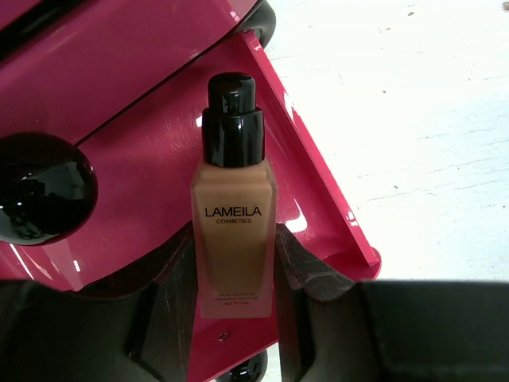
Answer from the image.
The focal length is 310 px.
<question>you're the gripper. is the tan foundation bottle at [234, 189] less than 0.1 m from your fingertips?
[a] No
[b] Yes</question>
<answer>[b]</answer>
